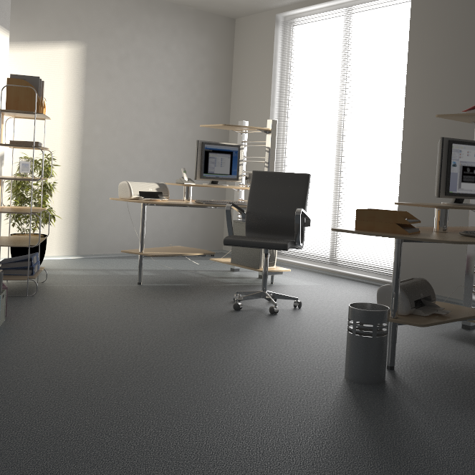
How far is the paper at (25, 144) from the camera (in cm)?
509.2
